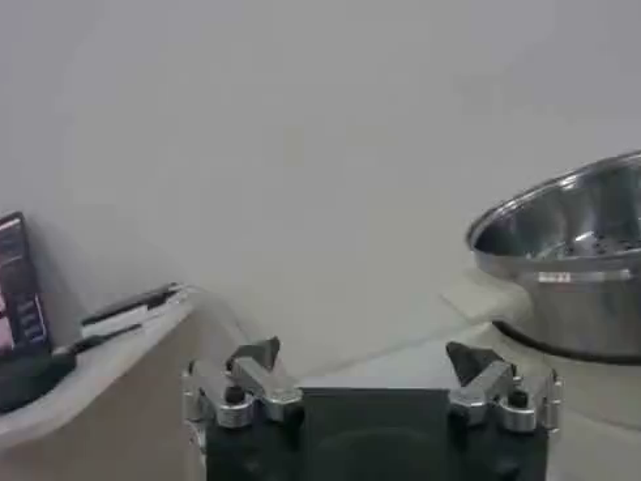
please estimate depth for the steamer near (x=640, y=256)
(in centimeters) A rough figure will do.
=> 23 cm.
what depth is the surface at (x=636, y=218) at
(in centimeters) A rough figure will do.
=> 42 cm.
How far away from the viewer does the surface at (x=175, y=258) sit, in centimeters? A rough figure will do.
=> 76 cm.
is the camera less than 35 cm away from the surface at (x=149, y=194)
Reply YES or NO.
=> NO.
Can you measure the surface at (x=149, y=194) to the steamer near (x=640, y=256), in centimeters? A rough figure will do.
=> 70 cm.
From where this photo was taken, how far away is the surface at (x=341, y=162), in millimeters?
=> 680 mm.
